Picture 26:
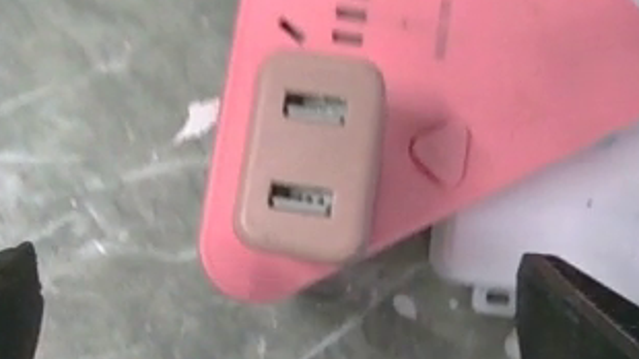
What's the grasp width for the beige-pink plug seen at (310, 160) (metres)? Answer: 0.028
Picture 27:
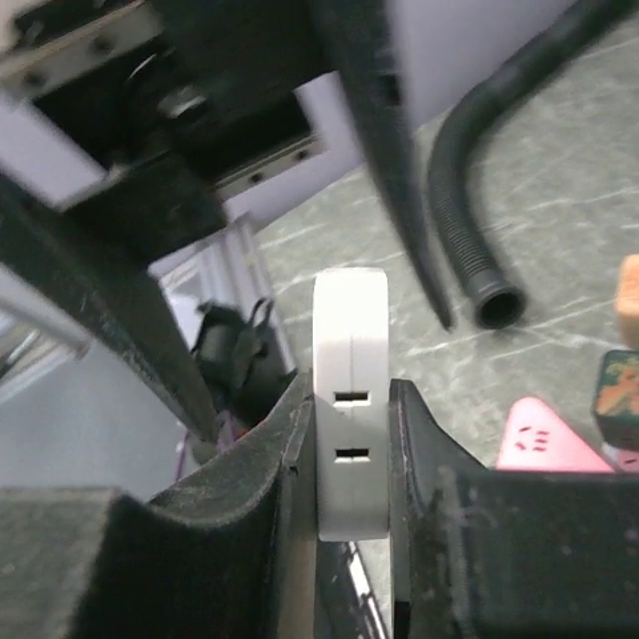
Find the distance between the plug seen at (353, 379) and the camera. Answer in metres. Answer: 0.125
